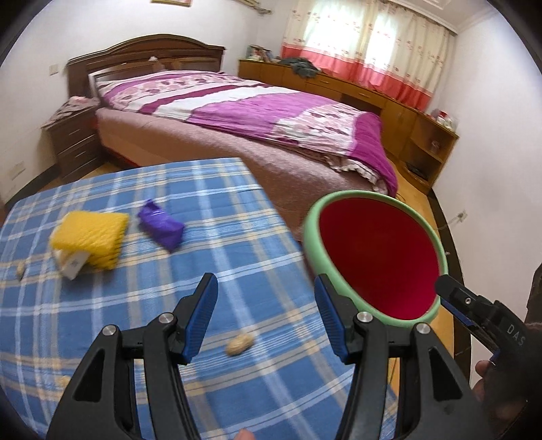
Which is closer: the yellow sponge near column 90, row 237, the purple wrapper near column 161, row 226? yellow sponge
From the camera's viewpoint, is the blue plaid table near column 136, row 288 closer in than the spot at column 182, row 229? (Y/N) Y
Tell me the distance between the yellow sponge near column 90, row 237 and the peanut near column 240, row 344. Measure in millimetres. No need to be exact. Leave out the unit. 182
